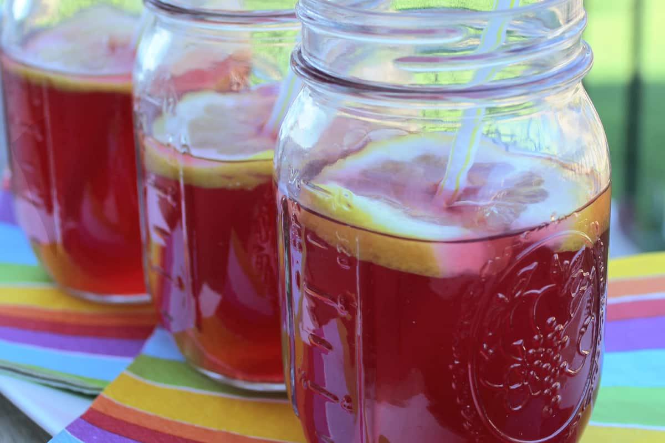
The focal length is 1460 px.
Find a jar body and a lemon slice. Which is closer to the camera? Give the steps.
Jar body: pixel (214, 191), depth ≈ 41.8 cm
Lemon slice: pixel (431, 229), depth ≈ 35.8 cm
Compare the depths: 35.8 < 41.8
Closer: lemon slice
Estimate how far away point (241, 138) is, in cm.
41.8
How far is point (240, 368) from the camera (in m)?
0.442
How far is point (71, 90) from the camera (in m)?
0.474
